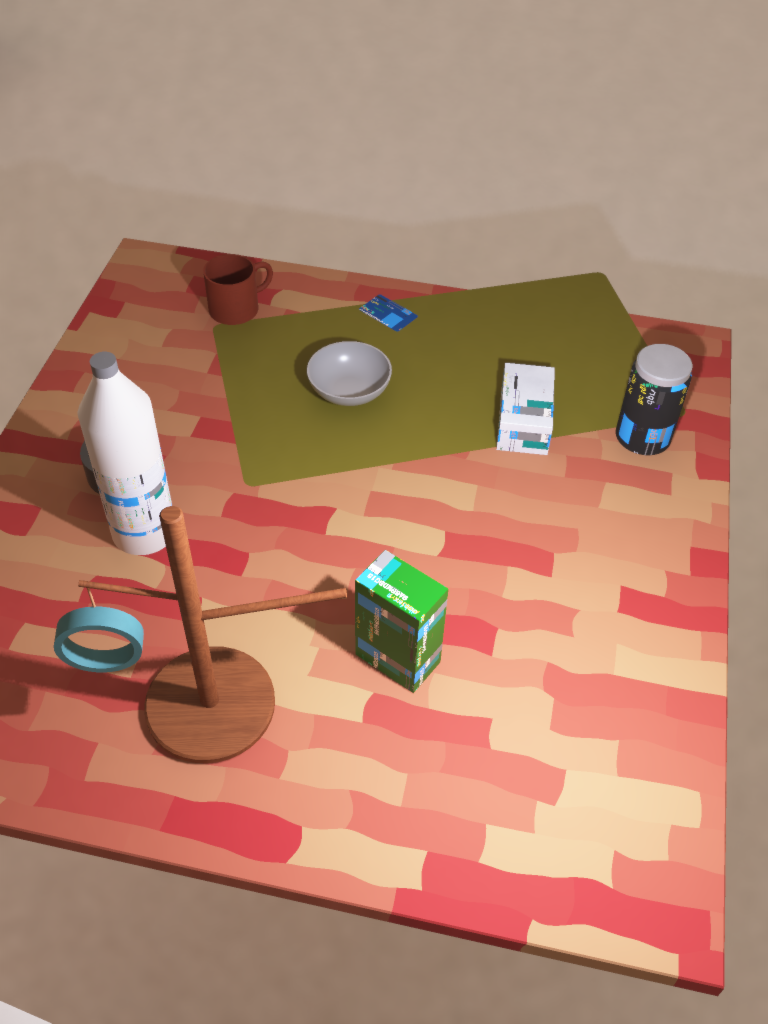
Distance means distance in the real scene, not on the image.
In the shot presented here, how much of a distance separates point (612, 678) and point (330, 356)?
0.673 m

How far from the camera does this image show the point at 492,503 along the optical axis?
152.1 centimetres

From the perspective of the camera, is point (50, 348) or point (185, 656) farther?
point (50, 348)

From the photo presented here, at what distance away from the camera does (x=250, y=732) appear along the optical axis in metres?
1.266

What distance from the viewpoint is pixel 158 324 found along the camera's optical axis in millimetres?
1756

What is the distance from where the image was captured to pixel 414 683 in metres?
1.302

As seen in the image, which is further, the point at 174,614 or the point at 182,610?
the point at 174,614

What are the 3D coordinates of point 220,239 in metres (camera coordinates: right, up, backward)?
(-0.515, 0.858, -3.381)

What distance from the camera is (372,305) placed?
1.796 metres

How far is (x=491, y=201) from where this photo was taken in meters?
3.541

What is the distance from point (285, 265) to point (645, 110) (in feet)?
8.452

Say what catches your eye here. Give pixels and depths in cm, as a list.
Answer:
- bowl (349,373): 168.2 cm
- jar (654,399): 149.4 cm

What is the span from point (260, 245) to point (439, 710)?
93.21 inches

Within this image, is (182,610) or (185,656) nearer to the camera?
(182,610)

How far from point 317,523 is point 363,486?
0.094 meters

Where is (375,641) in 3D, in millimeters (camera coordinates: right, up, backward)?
(-10, -156, -1297)

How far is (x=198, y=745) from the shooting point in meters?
1.254

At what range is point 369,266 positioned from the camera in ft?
10.847
